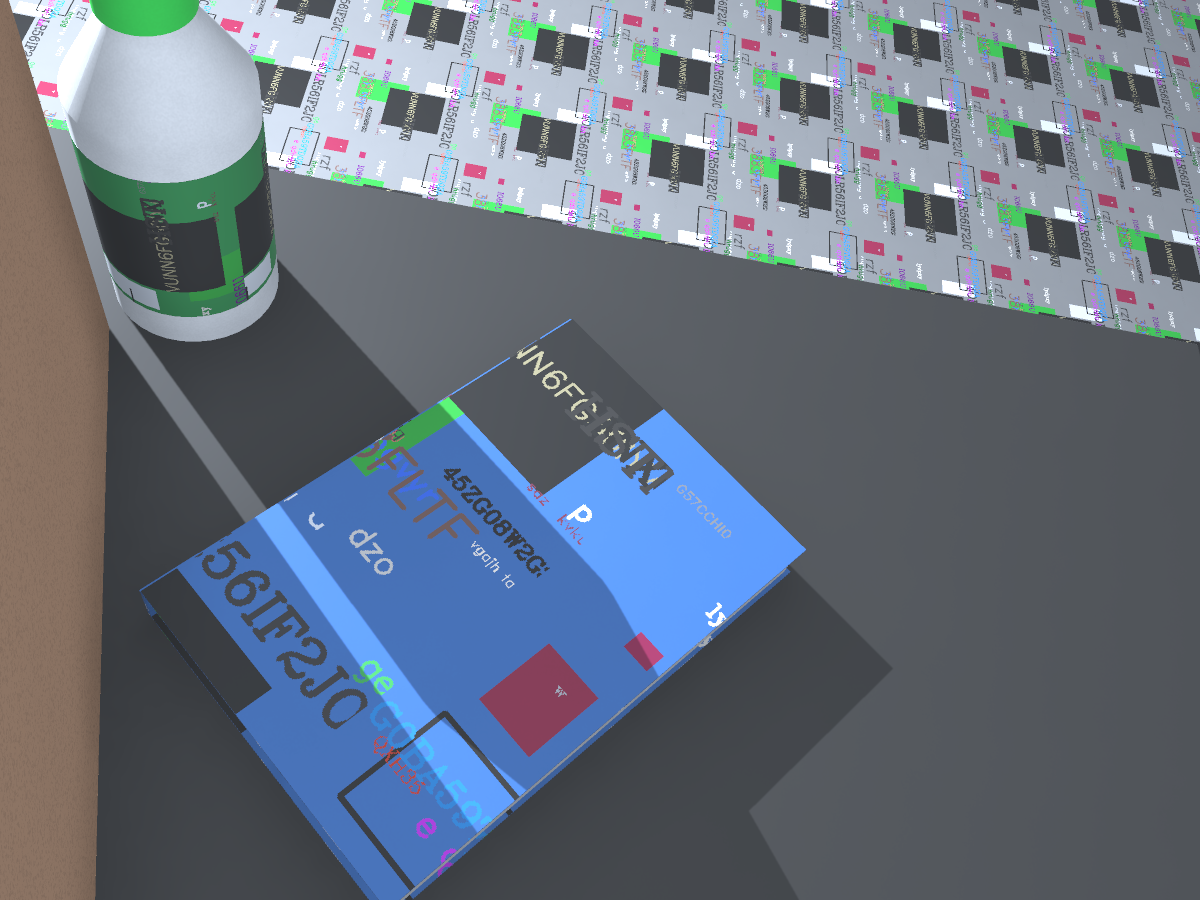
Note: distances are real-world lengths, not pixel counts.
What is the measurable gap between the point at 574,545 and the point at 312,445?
0.103m

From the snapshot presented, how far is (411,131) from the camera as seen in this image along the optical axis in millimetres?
1513

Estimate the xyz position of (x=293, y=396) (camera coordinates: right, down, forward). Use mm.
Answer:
(-112, -20, 428)

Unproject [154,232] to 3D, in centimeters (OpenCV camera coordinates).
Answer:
(-14.5, -7.1, 38.2)

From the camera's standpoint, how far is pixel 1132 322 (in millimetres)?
1556

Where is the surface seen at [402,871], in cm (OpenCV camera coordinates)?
(-5.6, 11.9, 33.1)

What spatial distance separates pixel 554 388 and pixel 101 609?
0.169 m

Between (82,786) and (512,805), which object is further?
(512,805)

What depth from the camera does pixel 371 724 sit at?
0.352 metres

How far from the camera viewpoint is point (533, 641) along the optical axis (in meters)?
0.374

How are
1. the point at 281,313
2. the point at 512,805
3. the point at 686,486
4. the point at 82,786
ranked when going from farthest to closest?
1. the point at 281,313
2. the point at 686,486
3. the point at 512,805
4. the point at 82,786

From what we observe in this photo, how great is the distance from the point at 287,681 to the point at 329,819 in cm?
4.4

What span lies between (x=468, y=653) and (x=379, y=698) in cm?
3.1

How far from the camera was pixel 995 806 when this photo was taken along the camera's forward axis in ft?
1.286

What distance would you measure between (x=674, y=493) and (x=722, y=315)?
10.3cm

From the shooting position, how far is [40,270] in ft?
1.058

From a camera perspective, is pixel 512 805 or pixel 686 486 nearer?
pixel 512 805

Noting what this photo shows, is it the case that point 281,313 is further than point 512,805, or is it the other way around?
point 281,313

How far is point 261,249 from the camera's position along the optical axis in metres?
0.417

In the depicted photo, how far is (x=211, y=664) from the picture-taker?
13.89 inches

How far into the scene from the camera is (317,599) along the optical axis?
36.9cm

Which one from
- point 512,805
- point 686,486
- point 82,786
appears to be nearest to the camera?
point 82,786
